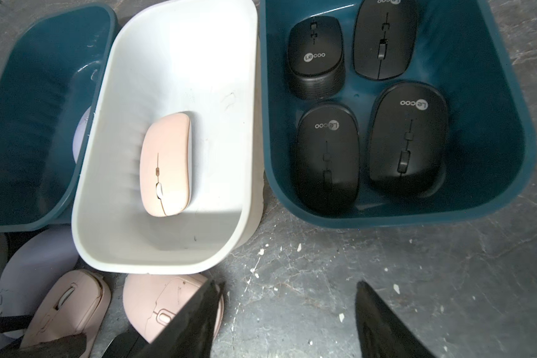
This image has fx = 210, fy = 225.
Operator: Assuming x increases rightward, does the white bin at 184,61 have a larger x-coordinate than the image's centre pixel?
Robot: No
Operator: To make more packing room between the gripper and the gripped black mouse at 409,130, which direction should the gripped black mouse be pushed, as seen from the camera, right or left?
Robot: Right
